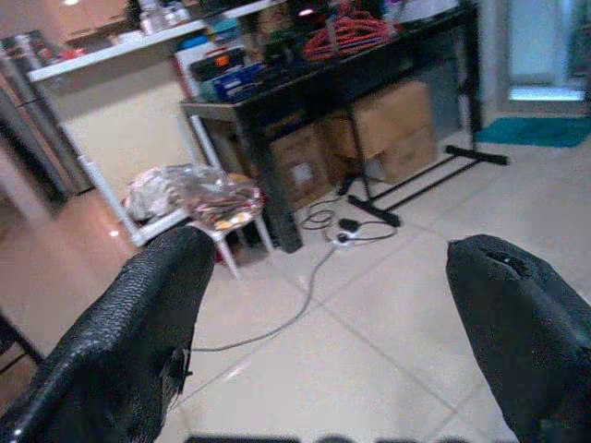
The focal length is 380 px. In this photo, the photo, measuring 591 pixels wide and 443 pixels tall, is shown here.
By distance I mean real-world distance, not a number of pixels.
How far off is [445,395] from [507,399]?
1019mm

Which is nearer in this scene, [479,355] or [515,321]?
[515,321]

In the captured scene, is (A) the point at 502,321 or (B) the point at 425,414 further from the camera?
(B) the point at 425,414

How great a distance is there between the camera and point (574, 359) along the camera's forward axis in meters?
0.068

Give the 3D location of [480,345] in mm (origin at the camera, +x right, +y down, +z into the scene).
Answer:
(45, 31, 93)

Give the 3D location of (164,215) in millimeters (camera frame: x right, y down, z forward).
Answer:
(-633, -22, 1753)

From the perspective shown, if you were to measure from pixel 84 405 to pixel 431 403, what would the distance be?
1.060 m

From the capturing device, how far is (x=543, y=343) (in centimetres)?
7.0

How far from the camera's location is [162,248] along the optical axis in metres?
0.083

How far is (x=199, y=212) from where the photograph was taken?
149.5 cm

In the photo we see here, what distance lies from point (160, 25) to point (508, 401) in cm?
203.9

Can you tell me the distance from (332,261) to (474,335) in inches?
56.92

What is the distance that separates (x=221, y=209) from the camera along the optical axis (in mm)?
1491

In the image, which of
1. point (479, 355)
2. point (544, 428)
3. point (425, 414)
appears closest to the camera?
point (544, 428)

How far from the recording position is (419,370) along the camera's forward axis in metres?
1.028

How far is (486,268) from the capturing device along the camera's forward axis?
3.12 inches

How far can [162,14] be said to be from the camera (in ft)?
5.757

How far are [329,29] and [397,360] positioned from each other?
115.0 centimetres

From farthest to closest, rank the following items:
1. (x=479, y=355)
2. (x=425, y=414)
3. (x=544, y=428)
(x=425, y=414)
(x=479, y=355)
(x=544, y=428)

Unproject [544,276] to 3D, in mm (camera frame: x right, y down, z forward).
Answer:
(45, 10, 69)

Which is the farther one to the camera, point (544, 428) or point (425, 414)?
point (425, 414)

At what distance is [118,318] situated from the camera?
63mm
